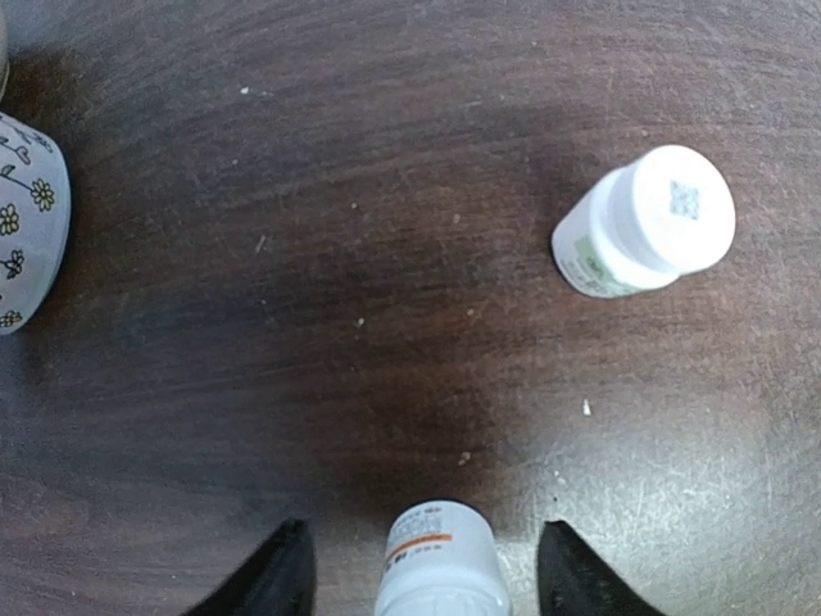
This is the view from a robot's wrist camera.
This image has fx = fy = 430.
From the hand camera's perspective, the white bottle near column 654, row 223 is offset from the gripper centerline by 3 inches up.
To be in line with the round white cap near column 676, row 212, the fingertips should slide 2 inches to the right.
From the hand's current position, the white bottle near column 654, row 223 is to the right.
